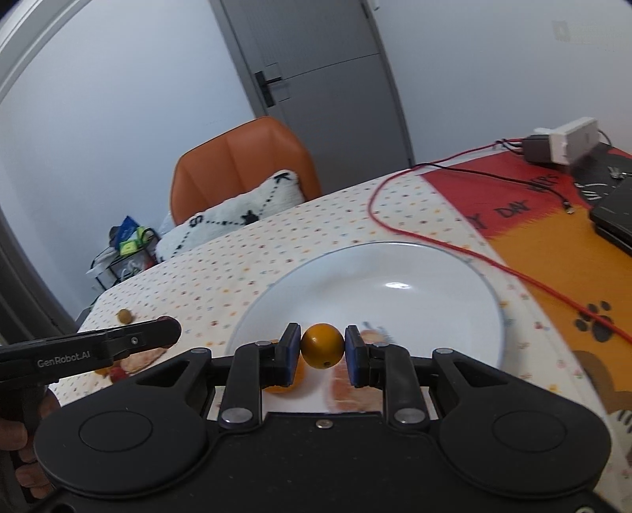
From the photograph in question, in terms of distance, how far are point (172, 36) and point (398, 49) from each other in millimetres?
1361

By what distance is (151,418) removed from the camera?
0.159 ft

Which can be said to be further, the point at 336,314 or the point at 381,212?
the point at 381,212

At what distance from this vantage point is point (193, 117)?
155.4cm

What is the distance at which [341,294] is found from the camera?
273 mm

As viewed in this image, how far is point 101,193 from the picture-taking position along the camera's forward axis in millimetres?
1683

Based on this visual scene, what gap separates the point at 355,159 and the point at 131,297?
164.3cm

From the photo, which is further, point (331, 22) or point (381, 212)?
point (331, 22)

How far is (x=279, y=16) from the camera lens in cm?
128.0

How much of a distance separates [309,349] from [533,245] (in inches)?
10.58

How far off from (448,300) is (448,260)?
0.034 m

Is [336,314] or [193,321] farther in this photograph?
[193,321]

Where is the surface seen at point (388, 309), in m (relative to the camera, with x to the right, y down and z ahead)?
(0.054, 0.042, 0.246)

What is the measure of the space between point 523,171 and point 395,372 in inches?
17.88

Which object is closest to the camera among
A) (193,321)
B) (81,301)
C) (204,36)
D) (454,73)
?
(193,321)

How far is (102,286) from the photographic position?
1863 mm

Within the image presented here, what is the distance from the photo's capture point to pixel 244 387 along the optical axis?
68 mm

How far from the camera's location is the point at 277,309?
26.4 centimetres

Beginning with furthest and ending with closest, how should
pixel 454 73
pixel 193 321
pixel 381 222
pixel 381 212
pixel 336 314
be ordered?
1. pixel 454 73
2. pixel 381 212
3. pixel 381 222
4. pixel 193 321
5. pixel 336 314

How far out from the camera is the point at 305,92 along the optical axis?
61.57 inches

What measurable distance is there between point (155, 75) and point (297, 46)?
91.4cm

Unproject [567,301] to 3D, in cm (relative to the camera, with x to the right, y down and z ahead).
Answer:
(20.5, 3.5, 18.4)

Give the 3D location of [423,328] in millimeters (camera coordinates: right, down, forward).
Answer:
(77, 53, 216)
